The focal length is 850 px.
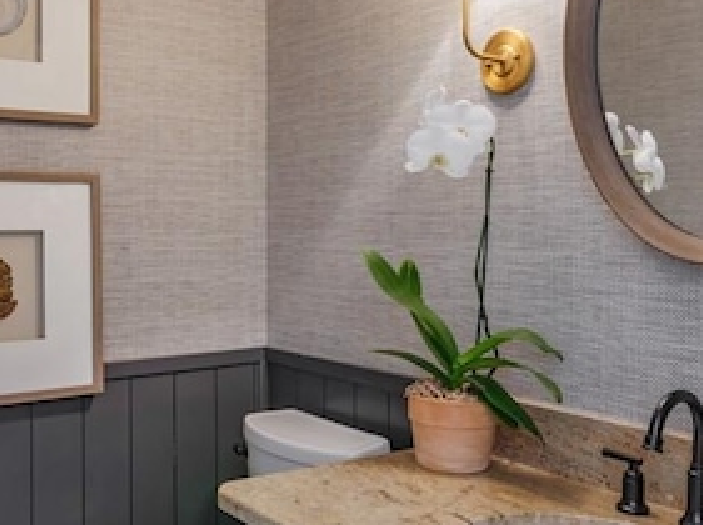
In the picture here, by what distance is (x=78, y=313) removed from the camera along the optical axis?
1.97m

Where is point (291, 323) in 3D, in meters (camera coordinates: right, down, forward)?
(-0.16, 0.16, 2.24)

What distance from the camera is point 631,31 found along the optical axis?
4.69 feet

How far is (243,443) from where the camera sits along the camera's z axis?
2.25 m

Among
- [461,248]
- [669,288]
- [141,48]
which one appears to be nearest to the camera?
[669,288]

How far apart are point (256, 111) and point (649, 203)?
1.20 meters

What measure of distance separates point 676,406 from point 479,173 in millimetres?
576

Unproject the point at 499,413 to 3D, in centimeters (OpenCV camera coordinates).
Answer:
(26, 27, 154)

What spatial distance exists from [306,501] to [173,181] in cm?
105

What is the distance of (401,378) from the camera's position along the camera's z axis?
1905mm

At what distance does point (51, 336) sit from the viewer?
1.94m

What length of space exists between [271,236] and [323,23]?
1.90 feet

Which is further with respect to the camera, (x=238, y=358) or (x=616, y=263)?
(x=238, y=358)

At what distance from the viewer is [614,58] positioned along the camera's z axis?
145cm

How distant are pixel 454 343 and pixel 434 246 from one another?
0.30m

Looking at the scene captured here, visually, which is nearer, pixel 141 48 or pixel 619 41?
pixel 619 41

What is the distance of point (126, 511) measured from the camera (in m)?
2.08

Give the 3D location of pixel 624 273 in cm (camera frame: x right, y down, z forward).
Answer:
(46, 2, 147)

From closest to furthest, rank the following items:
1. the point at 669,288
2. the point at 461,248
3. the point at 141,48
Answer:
the point at 669,288 < the point at 461,248 < the point at 141,48

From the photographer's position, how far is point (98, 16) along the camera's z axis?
1.99 metres

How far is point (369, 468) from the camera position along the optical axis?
62.2 inches

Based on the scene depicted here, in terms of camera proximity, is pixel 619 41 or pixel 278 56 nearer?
pixel 619 41

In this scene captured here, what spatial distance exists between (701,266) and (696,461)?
294mm
